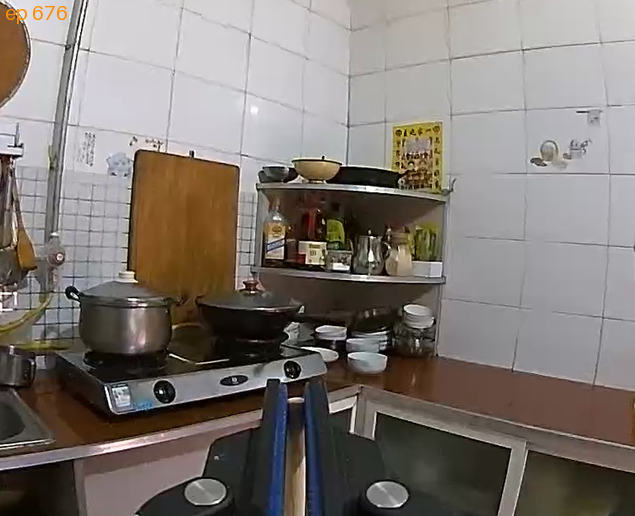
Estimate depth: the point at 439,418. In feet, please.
Approximately 4.5ft
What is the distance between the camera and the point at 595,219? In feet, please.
Approximately 5.3ft
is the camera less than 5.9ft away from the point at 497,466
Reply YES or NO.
YES
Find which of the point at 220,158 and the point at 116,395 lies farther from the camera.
The point at 220,158
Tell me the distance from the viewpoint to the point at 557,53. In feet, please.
Approximately 5.6ft
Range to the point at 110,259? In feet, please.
Approximately 5.0ft
